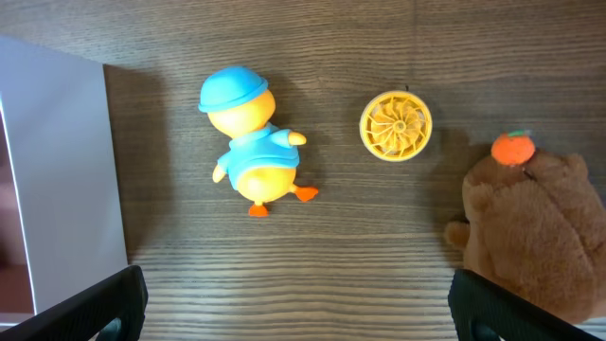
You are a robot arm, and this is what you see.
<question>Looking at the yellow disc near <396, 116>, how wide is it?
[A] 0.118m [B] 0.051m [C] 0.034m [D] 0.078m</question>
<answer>[B] 0.051m</answer>
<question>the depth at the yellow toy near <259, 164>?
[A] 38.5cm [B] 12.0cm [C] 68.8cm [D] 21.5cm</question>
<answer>[D] 21.5cm</answer>
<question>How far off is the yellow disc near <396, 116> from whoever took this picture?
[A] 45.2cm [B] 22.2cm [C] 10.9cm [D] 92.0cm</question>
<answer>[B] 22.2cm</answer>
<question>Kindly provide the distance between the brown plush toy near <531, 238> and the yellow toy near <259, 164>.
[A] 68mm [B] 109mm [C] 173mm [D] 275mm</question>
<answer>[C] 173mm</answer>
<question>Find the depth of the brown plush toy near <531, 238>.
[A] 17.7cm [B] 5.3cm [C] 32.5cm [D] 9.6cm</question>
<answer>[A] 17.7cm</answer>
